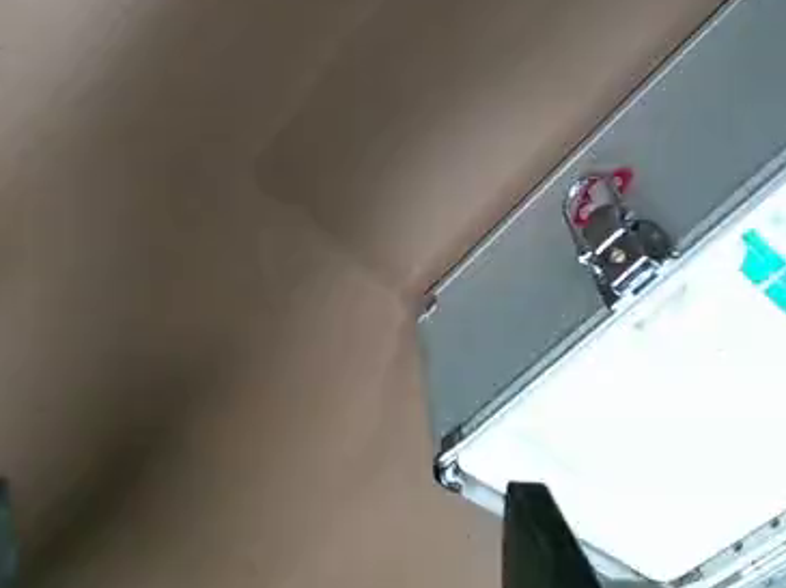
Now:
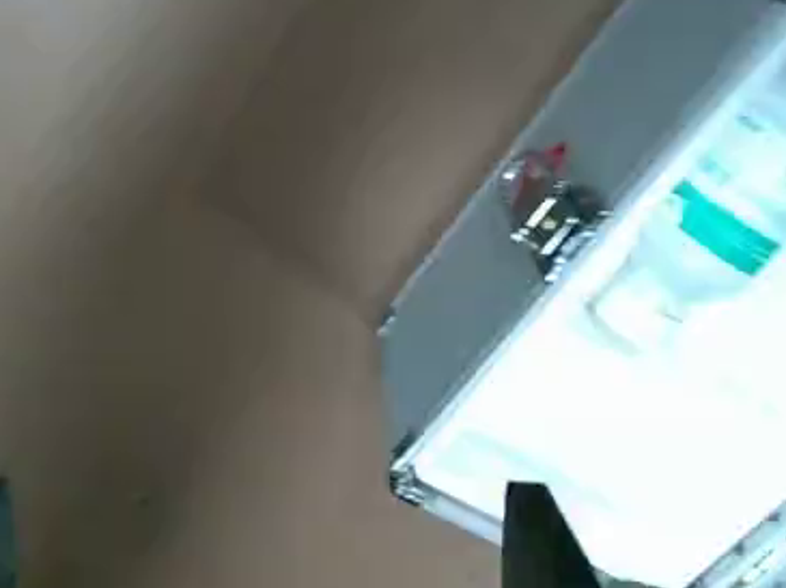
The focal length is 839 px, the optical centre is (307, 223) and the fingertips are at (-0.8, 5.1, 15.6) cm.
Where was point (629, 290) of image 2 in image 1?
[681, 319]
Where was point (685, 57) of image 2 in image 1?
[766, 110]
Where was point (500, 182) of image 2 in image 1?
[563, 198]
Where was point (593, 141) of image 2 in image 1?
[663, 174]
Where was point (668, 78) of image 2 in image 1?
[746, 128]
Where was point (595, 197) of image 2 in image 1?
[664, 235]
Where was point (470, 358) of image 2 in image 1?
[524, 371]
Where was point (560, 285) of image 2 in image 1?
[622, 314]
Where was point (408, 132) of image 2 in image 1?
[470, 133]
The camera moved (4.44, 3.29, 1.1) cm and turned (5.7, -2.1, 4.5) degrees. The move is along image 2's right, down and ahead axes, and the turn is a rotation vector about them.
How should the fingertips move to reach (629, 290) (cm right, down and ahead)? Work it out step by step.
Same point in image 1: (681, 319)
Lens distortion: small
Corrected for the turn = (681, 319) rotated by (-5.7, 2.1, -4.5) degrees = (734, 375)
Disparity in x = 734 - 629 = 105 px
Pixels from centre = 734 - 307 = 427 px
Depth = (focal length * move right - pixels from centre * move ahead) / disparity = (839 * 4.44 - 427 * 1.1) / 105 = (3725.16 - 469.7) / 105 = 3255.46 / 105 = 31.0 cm
Right of the camera = (x - centre x) * depth / focal length = (629 - 307) * 31.0 / 839 = 11.9 cm
Down from the camera = (y - centre y) * depth / focal length = (290 - 223) * 31.0 / 839 = 2.5 cm
From the fingertips = (right, down, depth) - fingertips = (11.9, 2.5, 31.0) - (-0.8, 5.1, 15.6) = (12.7, -2.6, 15.4) cm
Between the fingers? no
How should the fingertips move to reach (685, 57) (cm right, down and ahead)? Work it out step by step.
Same point in image 1: (766, 110)
Lens distortion: small
Corrected for the turn = (766, 110) rotated by (-5.7, 2.1, -4.5) degrees = (794, 155)
Disparity in x = 794 - 685 = 109 px
Pixels from centre = 794 - 307 = 487 px
Depth = (focal length * move right - pixels from centre * move ahead) / disparity = (839 * 4.44 - 487 * 1.1) / 109 = (3725.16 - 535.7) / 109 = 3189.46 / 109 = 29.3 cm
Right of the camera = (x - centre x) * depth / focal length = (685 - 307) * 29.3 / 839 = 13.2 cm
Down from the camera = (y - centre y) * depth / focal length = (57 - 223) * 29.3 / 839 = -5.8 cm
From the fingertips = (right, down, depth) - fingertips = (13.2, -5.8, 29.3) - (-0.8, 5.1, 15.6) = (14.0, -10.9, 13.7) cm
Between the fingers? no
